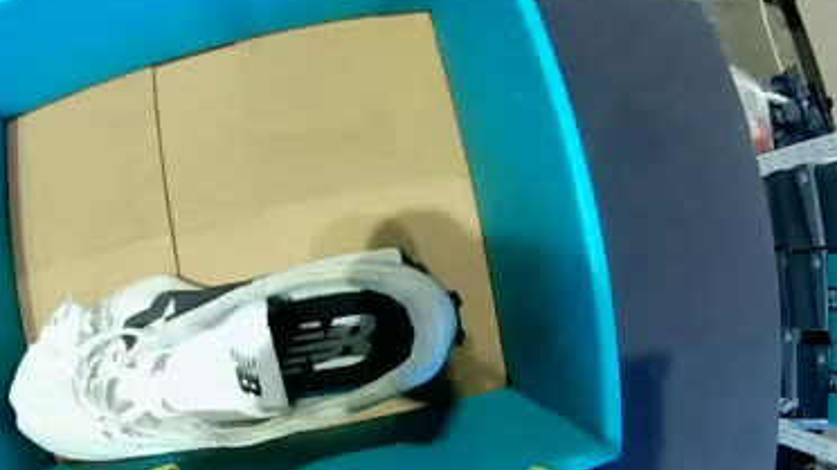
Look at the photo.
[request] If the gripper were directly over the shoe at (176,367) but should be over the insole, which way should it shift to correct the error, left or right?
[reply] Right.
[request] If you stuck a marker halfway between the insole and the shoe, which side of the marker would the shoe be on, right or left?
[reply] Left.
